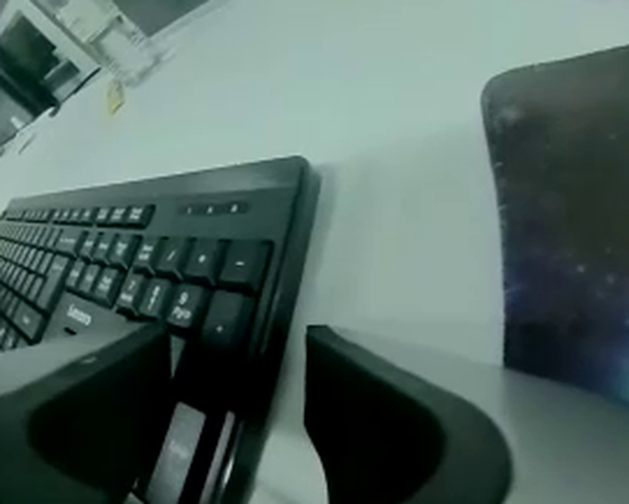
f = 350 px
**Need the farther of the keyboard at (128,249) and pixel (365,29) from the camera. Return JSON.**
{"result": "pixel (365,29)"}

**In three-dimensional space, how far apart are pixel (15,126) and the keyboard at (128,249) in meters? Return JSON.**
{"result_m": 1.011}

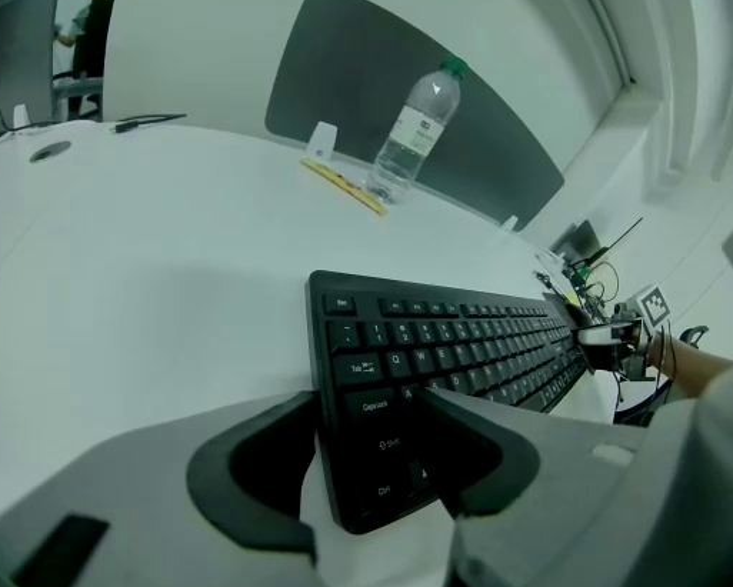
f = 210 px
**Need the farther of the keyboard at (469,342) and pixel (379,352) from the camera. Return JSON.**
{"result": "keyboard at (469,342)"}

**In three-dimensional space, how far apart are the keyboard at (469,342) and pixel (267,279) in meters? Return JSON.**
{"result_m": 0.155}

